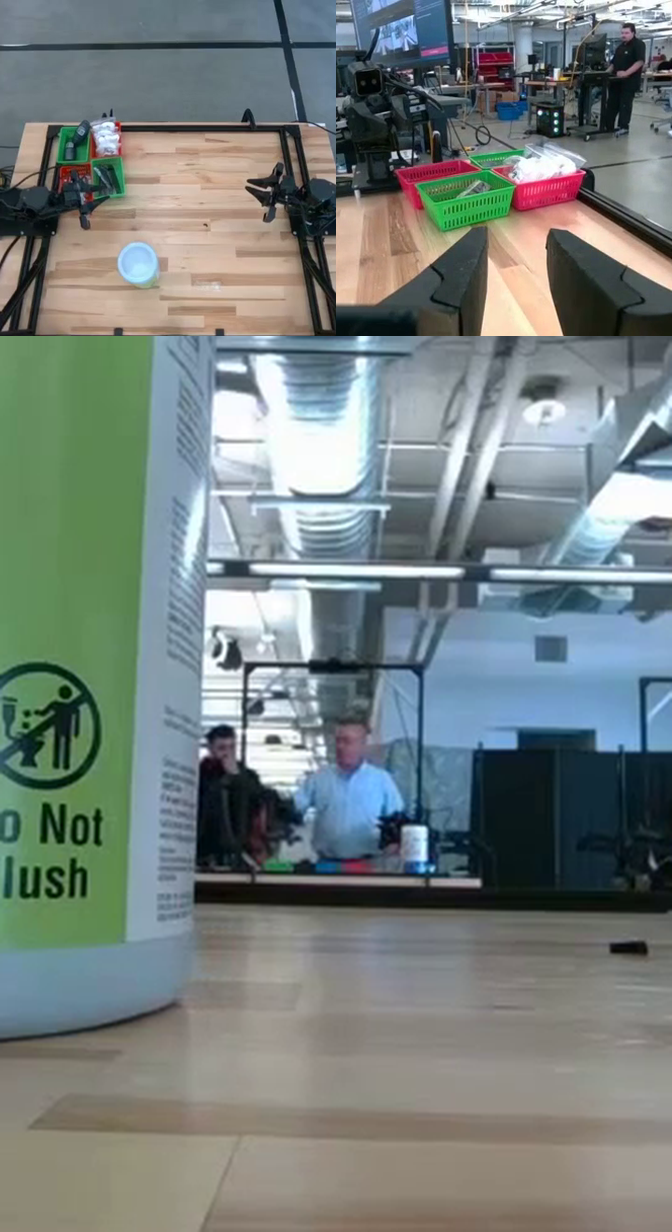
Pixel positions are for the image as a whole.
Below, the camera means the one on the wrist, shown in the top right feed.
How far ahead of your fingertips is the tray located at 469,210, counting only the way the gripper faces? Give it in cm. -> About 40cm
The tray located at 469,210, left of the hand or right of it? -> Left
